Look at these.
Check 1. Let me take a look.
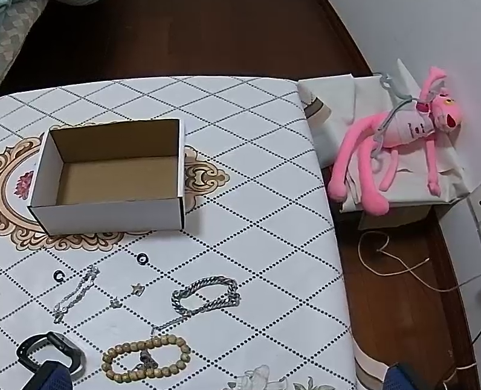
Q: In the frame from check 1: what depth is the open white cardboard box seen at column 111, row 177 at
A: Close to 0.484 m.
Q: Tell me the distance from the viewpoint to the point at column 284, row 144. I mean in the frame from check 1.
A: Roughly 0.546 m from the viewpoint.
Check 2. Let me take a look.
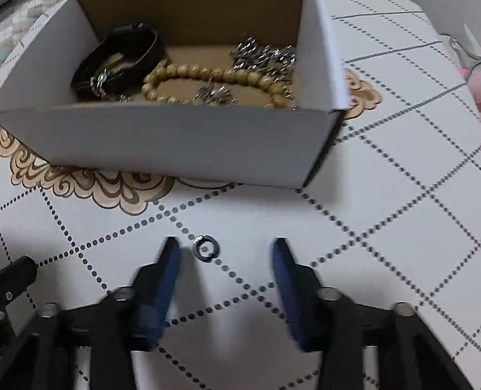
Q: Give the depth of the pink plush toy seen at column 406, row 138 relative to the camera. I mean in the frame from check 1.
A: I'd estimate 0.880 m.
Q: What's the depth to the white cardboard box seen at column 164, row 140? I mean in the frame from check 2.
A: 0.107 m.
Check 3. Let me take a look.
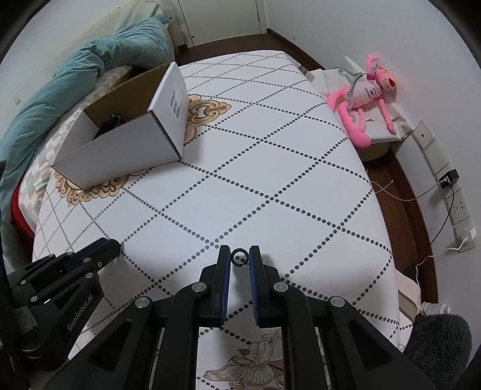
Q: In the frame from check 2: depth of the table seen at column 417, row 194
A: Maybe 0.140 m.
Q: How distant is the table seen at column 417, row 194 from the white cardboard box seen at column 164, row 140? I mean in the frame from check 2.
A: My estimate is 0.152 m.
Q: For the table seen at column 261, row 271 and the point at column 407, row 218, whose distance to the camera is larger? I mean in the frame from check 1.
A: The point at column 407, row 218, I'd say.
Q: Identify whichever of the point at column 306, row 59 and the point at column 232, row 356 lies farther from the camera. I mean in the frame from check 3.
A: The point at column 306, row 59, I'd say.
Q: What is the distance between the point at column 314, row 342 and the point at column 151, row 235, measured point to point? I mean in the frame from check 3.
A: They're about 0.161 m apart.
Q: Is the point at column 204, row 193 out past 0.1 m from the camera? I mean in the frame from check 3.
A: Yes.
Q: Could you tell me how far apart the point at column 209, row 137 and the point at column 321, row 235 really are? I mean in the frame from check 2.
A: About 0.080 m apart.
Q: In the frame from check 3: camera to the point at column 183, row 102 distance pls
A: About 0.209 m.
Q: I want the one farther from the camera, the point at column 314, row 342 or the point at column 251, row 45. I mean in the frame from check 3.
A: The point at column 251, row 45 is more distant.
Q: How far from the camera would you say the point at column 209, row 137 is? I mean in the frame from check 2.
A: It's 0.100 m away.
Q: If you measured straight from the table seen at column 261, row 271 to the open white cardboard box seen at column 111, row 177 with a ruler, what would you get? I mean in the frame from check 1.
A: I'd say 0.235 m.
